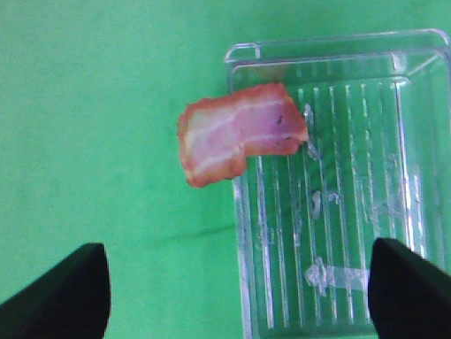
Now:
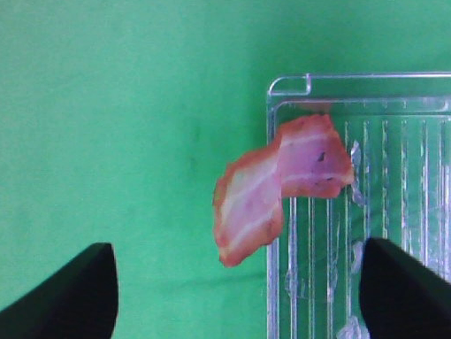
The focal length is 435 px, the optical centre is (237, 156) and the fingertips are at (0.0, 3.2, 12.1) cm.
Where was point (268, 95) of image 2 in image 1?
[225, 63]
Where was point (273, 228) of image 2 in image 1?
[235, 168]
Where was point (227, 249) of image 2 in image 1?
[192, 172]
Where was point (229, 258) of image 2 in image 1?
[194, 179]
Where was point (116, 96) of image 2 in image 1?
[99, 78]
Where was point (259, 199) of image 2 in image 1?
[220, 139]
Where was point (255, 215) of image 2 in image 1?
[216, 152]
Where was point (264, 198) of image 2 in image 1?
[224, 140]
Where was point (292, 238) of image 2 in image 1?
[260, 193]
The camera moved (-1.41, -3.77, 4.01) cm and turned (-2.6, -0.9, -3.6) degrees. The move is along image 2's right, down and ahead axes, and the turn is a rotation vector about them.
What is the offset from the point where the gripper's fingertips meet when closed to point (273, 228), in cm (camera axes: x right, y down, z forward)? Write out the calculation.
In image 1: (235, 168)
Lens distortion: small
With the camera's turn undone = (235, 168) rotated by (2.6, 0.9, 3.6) degrees = (242, 148)
Disparity in y = 148 − 228 = -80 px
Pixels from centre = 148 − 156 = -8 px
Depth = (focal length × move down − pixels from centre × move ahead) ÷ disparity = (435 × (-3.77) − (-8) × 4.01) ÷ (-80) = (-1639.95 − (-32.08)) ÷ (-80) = -1607.87 ÷ (-80) = 20.1 cm
Right of the camera = (x − centre x) × depth ÷ focal length = (273 − 237) × 20.1 ÷ 435 = 1.7 cm
Down from the camera = (y − centre y) × depth ÷ focal length = (228 − 156) × 20.1 ÷ 435 = 3.3 cm
Offset = (right, down, depth) − fingertips = (1.7, 3.3, 20.1) − (0.0, 3.2, 12.1) = (1.7, 0.1, 8.0) cm
Between the fingers? no
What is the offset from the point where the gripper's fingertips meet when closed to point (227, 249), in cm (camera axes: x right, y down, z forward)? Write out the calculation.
In image 1: (192, 172)
Lens distortion: small
With the camera's turn undone = (192, 172) rotated by (2.6, 0.9, 3.6) degrees = (199, 150)
Disparity in y = 150 − 249 = -99 px
Pixels from centre = 150 − 156 = -6 px
Depth = (focal length × move down − pixels from centre × move ahead) ÷ disparity = (435 × (-3.77) − (-6) × 4.01) ÷ (-99) = (-1639.95 − (-24.06)) ÷ (-99) = -1615.89 ÷ (-99) = 16.3 cm
Right of the camera = (x − centre x) × depth ÷ focal length = (227 − 237) × 16.3 ÷ 435 = -0.4 cm
Down from the camera = (y − centre y) × depth ÷ focal length = (249 − 156) × 16.3 ÷ 435 = 3.5 cm
Offset = (right, down, depth) − fingertips = (-0.4, 3.5, 16.3) − (0.0, 3.2, 12.1) = (-0.4, 0.3, 4.2) cm
Between the fingers? no
